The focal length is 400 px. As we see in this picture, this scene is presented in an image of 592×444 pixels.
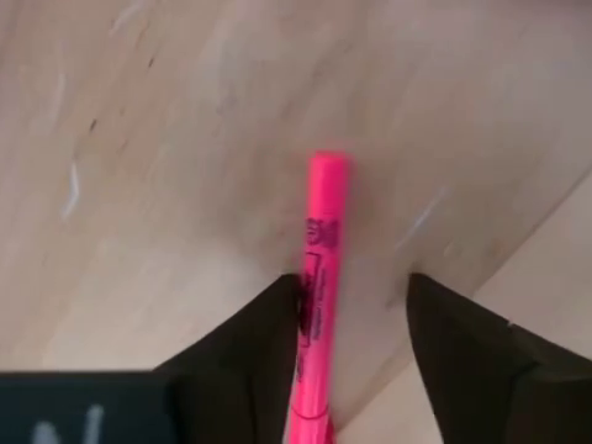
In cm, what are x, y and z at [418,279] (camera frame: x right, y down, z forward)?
(3.1, 1.4, 9.9)

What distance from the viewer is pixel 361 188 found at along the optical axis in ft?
0.311

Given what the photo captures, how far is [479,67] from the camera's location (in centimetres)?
8.4

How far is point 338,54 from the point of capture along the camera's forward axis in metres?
0.084

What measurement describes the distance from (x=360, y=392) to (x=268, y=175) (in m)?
0.071

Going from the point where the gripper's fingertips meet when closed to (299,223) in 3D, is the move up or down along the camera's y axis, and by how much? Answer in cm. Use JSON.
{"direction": "up", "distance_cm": 2.0}

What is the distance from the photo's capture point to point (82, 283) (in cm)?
10.8

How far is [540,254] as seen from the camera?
99 mm

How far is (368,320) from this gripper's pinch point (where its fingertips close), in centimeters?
0.8

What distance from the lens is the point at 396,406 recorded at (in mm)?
120

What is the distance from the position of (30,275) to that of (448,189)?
0.110 meters

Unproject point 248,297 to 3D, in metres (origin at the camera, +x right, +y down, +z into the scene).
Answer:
(-0.013, 0.020, 0.108)

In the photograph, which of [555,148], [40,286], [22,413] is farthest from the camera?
[40,286]

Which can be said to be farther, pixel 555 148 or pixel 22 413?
pixel 555 148

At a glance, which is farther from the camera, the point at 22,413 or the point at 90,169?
the point at 90,169

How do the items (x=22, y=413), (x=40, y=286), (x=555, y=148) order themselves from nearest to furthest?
1. (x=22, y=413)
2. (x=555, y=148)
3. (x=40, y=286)

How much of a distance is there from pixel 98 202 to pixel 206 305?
0.123 ft

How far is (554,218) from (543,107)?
0.028 metres

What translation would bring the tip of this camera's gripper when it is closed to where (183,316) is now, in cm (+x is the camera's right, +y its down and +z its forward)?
(-4.7, 0.6, 0.2)

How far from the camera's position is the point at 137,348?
0.115 metres

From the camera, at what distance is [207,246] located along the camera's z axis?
0.102 m

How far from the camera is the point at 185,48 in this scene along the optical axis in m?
0.086

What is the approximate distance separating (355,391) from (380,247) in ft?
0.158

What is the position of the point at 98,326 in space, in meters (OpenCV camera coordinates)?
(-0.055, 0.029, 0.113)

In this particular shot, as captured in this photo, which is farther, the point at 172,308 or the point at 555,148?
the point at 172,308

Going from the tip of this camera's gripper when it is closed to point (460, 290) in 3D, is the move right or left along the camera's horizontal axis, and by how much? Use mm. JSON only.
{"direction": "right", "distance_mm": 27}

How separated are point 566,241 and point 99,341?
12.9cm
